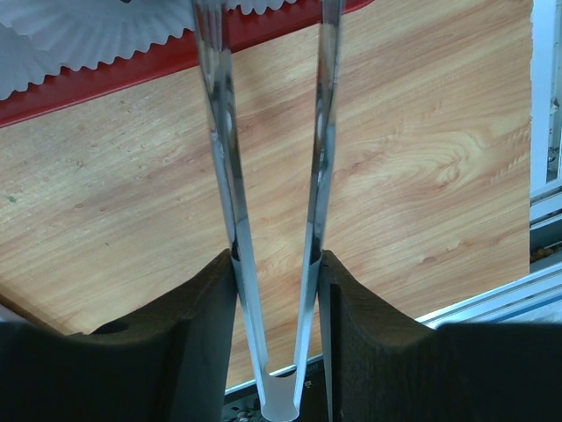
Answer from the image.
Q1. Pick the farther one: the spot at (481, 281) or the fluted paper cup near (55, 36).
A1. the spot at (481, 281)

Q2. How far is the spot at (506, 32) from where the picture was taken (inches)?
A2. 6.8 inches

Q3. Report the point-to-point distance between the fluted paper cup near (55, 36) and the spot at (40, 65). (in inches)
A3. 0.5 inches

Q4. Compute the depth of the spot at (40, 65) in camera coordinates. (in inches)
A4. 5.0 inches

Q5. Is the spot at (250, 376) more remote from the camera than the spot at (100, 260)? (yes/no)
A5. yes

Q6. Calculate the distance from the spot at (100, 260) to the spot at (506, 32). (in inches)
A6. 10.1 inches

Q7. What's the difference between how far the spot at (266, 208) is and how far the spot at (40, 387) is from the camera (inches)?
A7. 7.4 inches

Q8. How far is the spot at (250, 376) away from the spot at (266, 208) (inches)?
A8. 9.1 inches

